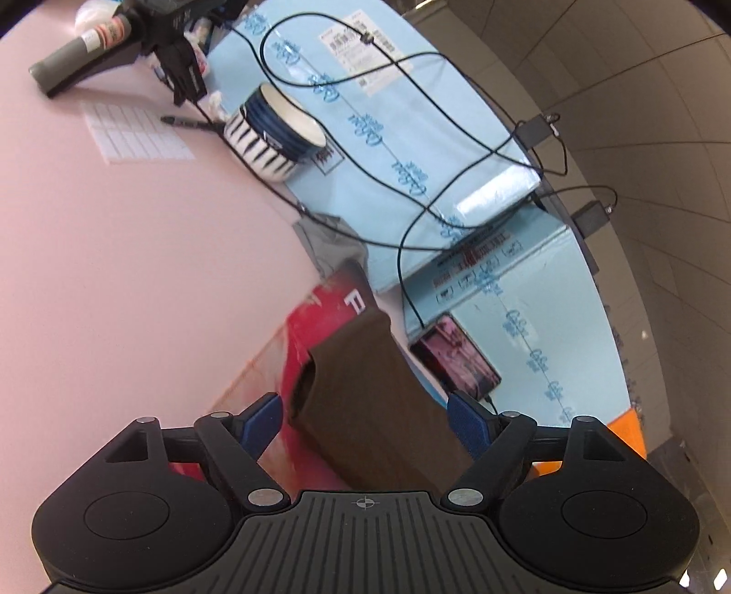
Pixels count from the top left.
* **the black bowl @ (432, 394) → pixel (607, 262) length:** black bowl not found
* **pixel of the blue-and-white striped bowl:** (279, 137)
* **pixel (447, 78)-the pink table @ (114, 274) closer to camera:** the pink table @ (114, 274)
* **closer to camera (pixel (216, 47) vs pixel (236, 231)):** pixel (236, 231)
